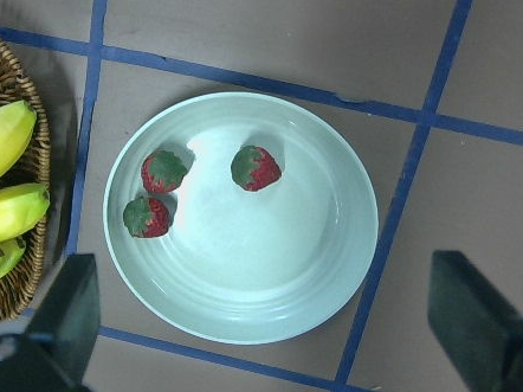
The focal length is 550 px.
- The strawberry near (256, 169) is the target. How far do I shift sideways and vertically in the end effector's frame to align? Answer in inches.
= right by 0.3 and down by 1.2
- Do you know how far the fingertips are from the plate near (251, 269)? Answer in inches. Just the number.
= 10.8
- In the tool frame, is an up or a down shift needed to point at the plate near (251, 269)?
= down
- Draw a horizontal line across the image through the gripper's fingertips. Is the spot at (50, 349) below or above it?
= below
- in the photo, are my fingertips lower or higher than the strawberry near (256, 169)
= lower
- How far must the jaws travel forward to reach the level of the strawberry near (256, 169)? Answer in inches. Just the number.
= 8.4
